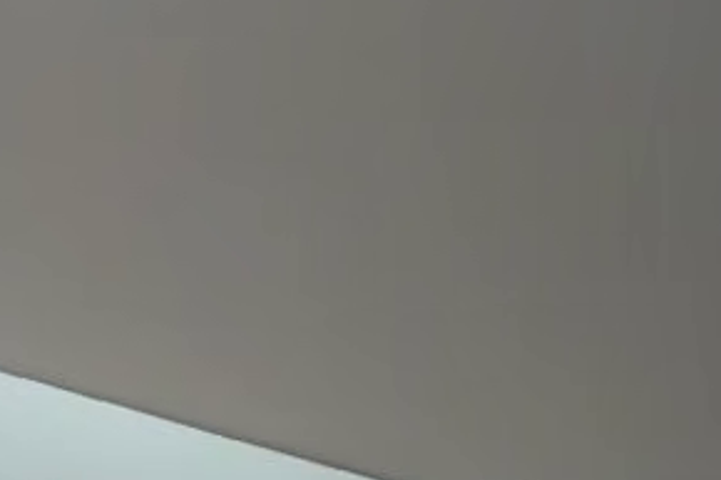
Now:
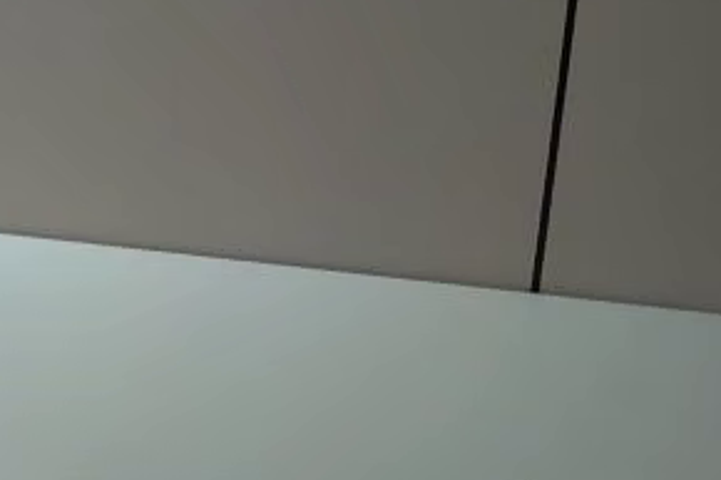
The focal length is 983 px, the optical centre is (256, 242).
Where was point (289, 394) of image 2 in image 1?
out of view
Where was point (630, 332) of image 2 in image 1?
out of view
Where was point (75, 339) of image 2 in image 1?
out of view
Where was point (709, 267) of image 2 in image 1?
out of view
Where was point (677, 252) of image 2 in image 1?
out of view
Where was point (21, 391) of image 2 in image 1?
out of view
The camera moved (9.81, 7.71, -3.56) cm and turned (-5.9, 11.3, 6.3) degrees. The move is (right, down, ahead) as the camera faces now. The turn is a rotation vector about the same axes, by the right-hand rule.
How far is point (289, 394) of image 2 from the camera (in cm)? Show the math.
Same point in image 1: out of view, so can't triangulate
Estimated depth ≈ 45.0 cm
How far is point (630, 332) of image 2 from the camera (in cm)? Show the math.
Same point in image 1: out of view, so can't triangulate
Estimated depth ≈ 48.5 cm
